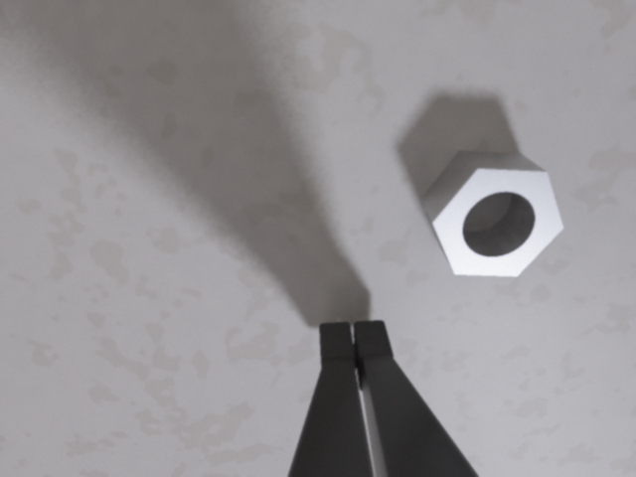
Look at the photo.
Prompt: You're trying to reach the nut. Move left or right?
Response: Right

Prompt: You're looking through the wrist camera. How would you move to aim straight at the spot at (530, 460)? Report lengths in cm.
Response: Right: 6.4 cm, then down: 5.8 cm

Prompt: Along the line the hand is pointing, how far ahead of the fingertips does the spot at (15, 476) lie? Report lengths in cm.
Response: 0.8 cm

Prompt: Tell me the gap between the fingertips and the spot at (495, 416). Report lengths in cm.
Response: 6.1 cm

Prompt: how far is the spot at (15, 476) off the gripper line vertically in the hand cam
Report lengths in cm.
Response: Down: 5.9 cm

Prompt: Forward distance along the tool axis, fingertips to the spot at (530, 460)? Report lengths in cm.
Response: 0.7 cm

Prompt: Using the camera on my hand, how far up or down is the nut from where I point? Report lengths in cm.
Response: Up: 3.3 cm

